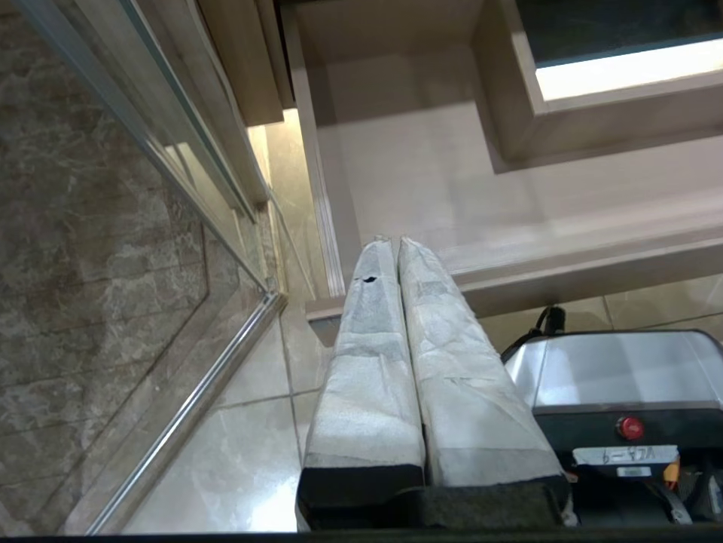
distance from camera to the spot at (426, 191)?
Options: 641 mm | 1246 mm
641 mm
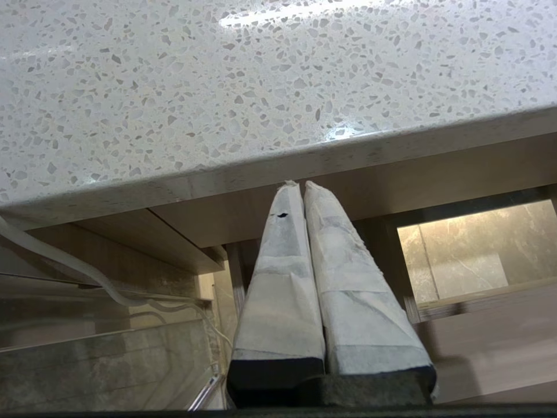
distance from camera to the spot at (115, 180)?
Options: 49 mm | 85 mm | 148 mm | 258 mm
148 mm
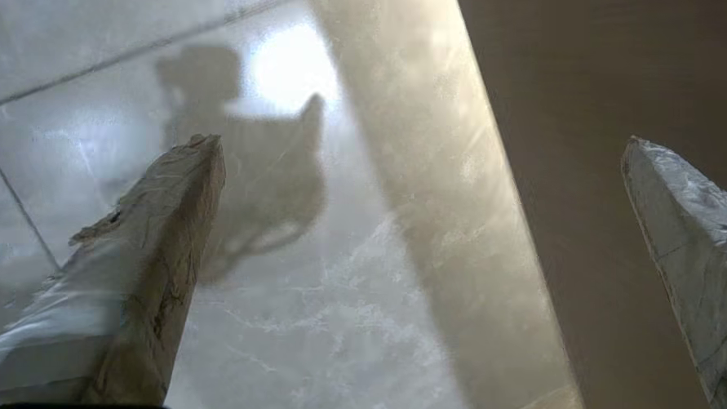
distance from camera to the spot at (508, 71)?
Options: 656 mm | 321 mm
321 mm
